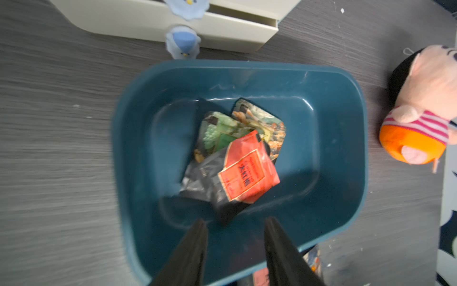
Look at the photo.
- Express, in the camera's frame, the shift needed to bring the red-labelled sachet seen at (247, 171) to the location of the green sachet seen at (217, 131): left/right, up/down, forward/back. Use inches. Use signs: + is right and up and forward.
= -1.2, +1.4, +0.4
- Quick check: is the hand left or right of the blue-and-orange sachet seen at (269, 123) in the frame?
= left
